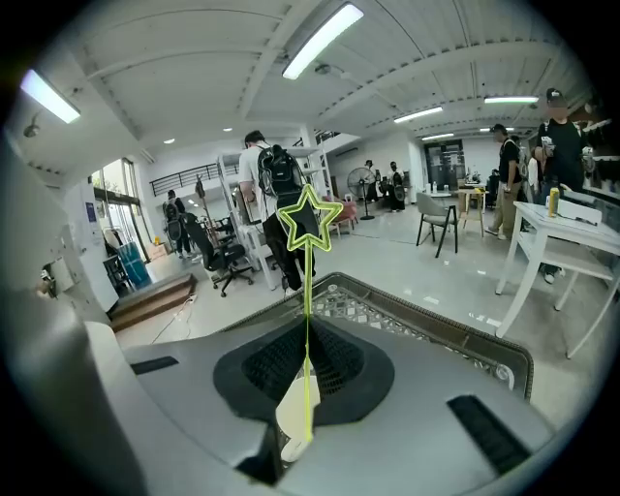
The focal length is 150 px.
The range from the camera to the point at (x=334, y=235) is 2.96 m.
Looking at the point at (x=202, y=195) and the point at (x=399, y=289), what sits nearer the lens is the point at (x=399, y=289).
Compared with the point at (x=256, y=134), the point at (x=374, y=266) is farther from the lens by 0.52 m.
The depth of the point at (x=175, y=282) is 1.94 m.
The real-world distance between the point at (x=374, y=266) and the point at (x=256, y=134) is approximately 1.87 m.
The point at (x=179, y=278) is at a depth of 2.07 m.
